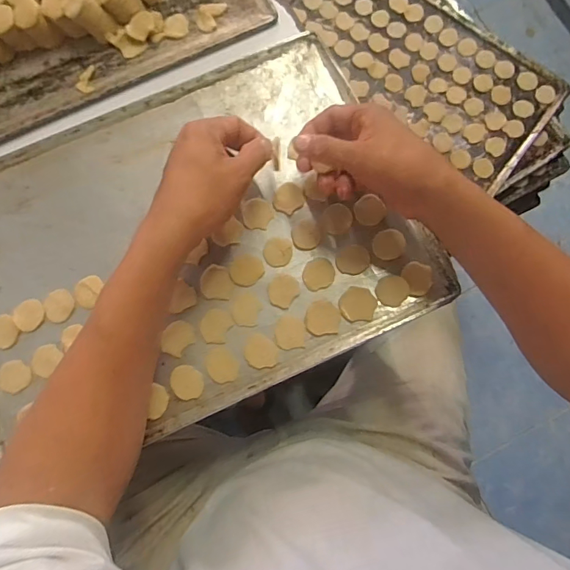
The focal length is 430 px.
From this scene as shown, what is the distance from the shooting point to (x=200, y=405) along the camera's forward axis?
39.7 centimetres

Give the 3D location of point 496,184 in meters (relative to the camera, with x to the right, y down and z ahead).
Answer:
(0.314, -0.149, 0.642)

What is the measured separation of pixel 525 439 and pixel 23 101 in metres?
1.276

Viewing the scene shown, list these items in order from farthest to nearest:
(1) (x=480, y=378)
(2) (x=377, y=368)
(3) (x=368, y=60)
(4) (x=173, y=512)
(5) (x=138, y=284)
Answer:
(1) (x=480, y=378) > (3) (x=368, y=60) > (2) (x=377, y=368) > (4) (x=173, y=512) > (5) (x=138, y=284)

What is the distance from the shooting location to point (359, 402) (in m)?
0.586

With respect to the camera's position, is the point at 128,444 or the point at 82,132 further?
the point at 82,132

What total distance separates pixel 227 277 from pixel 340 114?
7.23 inches

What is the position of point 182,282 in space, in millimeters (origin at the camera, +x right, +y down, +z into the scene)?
(-101, -2, 423)

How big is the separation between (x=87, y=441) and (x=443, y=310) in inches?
20.39

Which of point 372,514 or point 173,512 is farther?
point 173,512

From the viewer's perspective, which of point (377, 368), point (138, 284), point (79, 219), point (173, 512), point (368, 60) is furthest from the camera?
point (368, 60)

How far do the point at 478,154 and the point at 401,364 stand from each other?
0.344 metres

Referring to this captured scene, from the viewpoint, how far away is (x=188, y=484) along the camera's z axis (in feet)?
1.713

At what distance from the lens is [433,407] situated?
0.568 meters

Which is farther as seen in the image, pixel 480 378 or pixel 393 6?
pixel 480 378

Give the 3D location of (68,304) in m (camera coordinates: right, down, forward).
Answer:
(-0.214, 0.019, 0.427)

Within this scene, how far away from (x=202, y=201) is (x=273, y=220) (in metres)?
0.106

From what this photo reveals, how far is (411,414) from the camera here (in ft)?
1.867

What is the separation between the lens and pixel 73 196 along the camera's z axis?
44.4cm

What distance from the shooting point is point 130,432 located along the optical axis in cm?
33.6

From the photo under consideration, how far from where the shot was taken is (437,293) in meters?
0.414

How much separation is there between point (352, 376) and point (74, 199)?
0.429 meters

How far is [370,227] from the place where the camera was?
1.420ft
